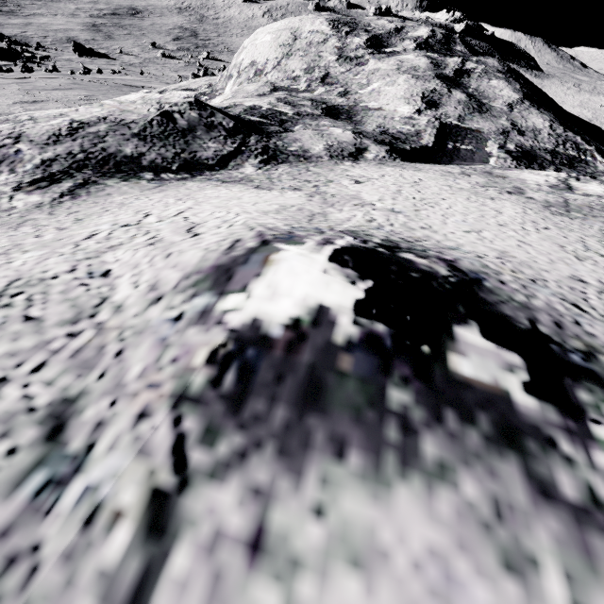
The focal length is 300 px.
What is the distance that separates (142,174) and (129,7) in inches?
4458

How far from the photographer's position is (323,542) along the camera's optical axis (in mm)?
328

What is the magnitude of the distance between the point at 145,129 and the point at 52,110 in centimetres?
76

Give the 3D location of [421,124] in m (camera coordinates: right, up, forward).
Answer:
(1.17, 1.74, 2.96)

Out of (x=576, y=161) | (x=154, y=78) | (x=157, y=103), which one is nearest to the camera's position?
(x=157, y=103)

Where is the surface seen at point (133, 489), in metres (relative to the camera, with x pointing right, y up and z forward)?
(-0.21, -0.23, 0.37)

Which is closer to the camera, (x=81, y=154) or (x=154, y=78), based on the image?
(x=81, y=154)

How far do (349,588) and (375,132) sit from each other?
10.6 feet

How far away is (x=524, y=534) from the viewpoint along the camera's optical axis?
1.13 feet

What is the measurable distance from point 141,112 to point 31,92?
291 inches

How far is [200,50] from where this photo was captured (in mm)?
51594

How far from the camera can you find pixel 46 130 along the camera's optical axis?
1.88m

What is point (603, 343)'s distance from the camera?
0.65m

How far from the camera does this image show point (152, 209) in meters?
1.25

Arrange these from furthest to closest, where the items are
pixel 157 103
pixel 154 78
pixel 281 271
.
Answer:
1. pixel 154 78
2. pixel 157 103
3. pixel 281 271

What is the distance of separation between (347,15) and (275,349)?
658cm

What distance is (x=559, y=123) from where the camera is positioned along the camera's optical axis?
10.5 ft

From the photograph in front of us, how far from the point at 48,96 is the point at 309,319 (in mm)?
8892

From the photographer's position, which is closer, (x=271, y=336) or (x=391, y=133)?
(x=271, y=336)

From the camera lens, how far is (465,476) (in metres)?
0.38

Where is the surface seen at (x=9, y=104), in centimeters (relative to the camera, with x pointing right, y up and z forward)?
(-513, 347, 530)

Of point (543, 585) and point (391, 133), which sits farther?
point (391, 133)

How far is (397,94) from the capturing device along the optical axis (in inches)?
128
